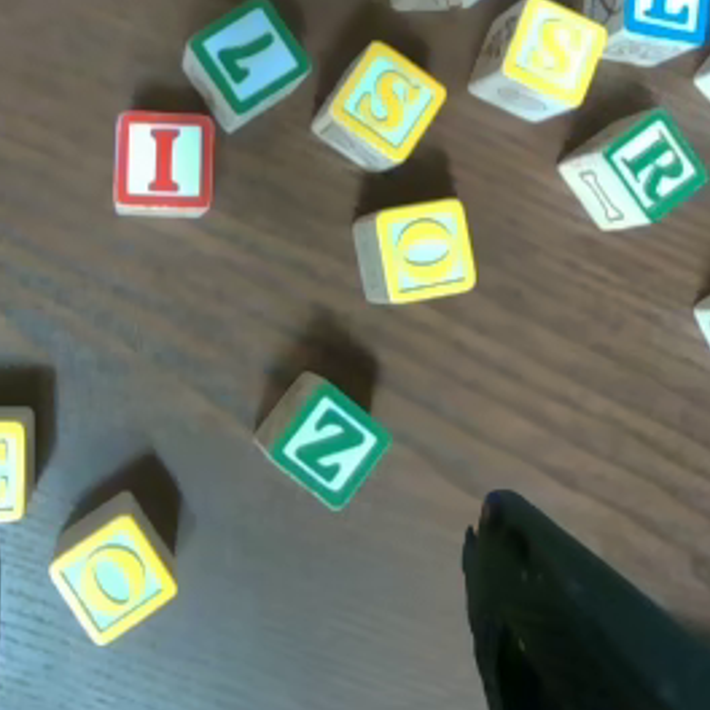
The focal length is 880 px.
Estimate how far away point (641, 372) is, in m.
0.318
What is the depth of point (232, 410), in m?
0.300
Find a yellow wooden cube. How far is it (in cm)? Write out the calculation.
Position in the image: (108, 568)
Edge pixels: (81, 522), (145, 618)
Size in pixels = sqrt((145 - 81)^2 + (618 - 522)^2) = 115 px
Real size ≈ 3.5 cm
Depth = focal length * real size / size in pixels = 880 * 3.5 / 115 = 26.8 cm
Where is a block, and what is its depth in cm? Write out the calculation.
Position in the image: (385, 100)
Edge pixels: (339, 81), (420, 138)
Size in pixels = sqrt((420 - 339)^2 + (138 - 81)^2) = 99 px
Real size ≈ 3.2 cm
Depth = focal length * real size / size in pixels = 880 * 3.2 / 99 = 28.4 cm
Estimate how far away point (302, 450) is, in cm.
27.2
